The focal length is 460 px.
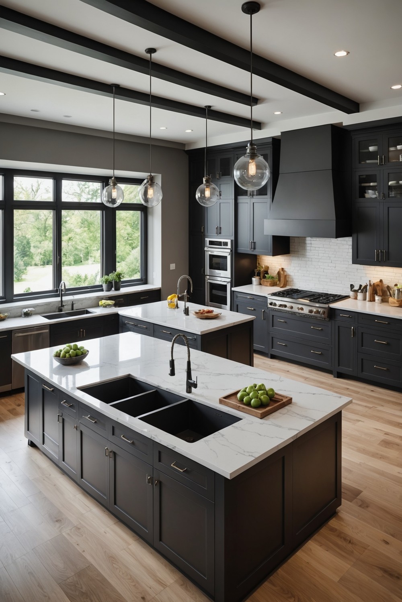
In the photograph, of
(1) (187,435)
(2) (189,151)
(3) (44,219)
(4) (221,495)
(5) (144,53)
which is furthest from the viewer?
(2) (189,151)

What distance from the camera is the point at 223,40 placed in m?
3.47

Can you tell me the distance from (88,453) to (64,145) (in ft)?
14.9

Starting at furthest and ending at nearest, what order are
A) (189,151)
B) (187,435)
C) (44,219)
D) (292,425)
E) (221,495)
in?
(189,151) > (44,219) > (187,435) > (292,425) > (221,495)

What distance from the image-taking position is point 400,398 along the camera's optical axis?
5.41 meters

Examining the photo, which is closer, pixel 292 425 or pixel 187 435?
pixel 292 425

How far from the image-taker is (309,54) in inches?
149

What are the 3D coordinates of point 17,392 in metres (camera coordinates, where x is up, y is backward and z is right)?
(-1.17, -5.82, -2.33)

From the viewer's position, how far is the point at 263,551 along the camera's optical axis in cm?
259

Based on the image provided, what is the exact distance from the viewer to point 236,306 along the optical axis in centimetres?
741

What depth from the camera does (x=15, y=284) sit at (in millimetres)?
6559

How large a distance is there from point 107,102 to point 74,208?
2333mm

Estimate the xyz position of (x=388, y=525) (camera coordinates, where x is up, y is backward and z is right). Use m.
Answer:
(-1.53, -3.12, 1.28)

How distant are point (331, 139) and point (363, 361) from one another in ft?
9.40

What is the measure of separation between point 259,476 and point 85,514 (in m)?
1.50

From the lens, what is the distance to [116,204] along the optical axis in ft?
14.7

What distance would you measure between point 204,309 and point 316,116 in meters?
2.94

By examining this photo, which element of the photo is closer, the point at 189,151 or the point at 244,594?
the point at 244,594

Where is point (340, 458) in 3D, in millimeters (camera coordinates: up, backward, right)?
(-1083, -3150, 959)

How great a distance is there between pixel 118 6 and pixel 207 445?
8.43 feet

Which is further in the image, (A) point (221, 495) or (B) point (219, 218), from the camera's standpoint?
(B) point (219, 218)

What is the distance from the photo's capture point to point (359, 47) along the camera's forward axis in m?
3.64

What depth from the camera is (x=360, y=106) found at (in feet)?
18.2
